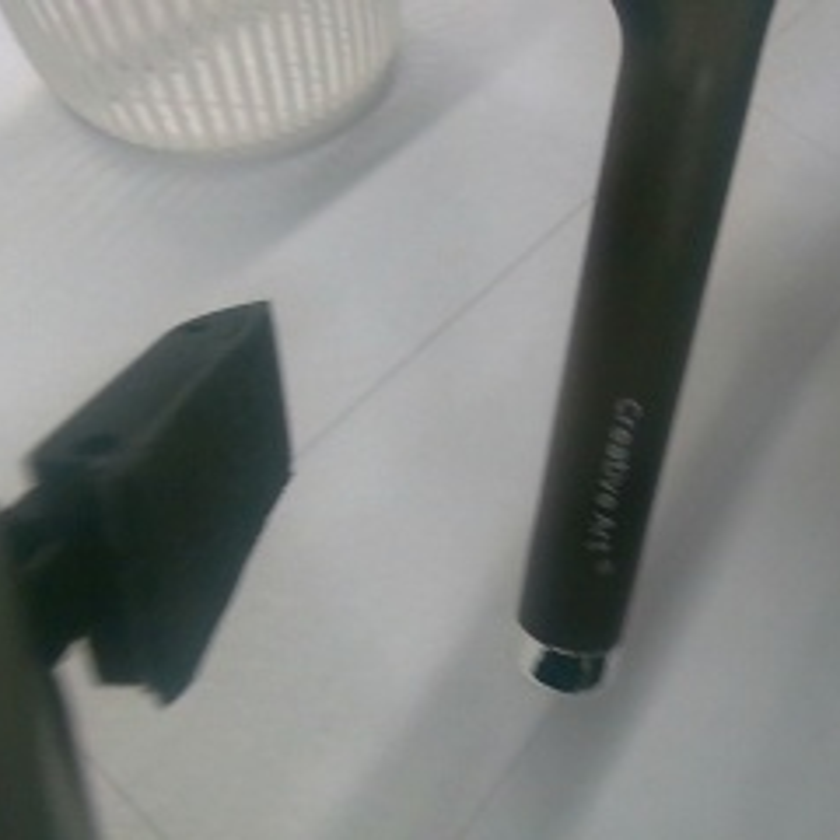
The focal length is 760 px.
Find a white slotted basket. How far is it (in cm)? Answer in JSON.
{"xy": [194, 75], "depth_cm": 21.9}
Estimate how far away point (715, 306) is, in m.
0.25
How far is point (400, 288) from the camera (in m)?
0.23
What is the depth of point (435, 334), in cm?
22.8
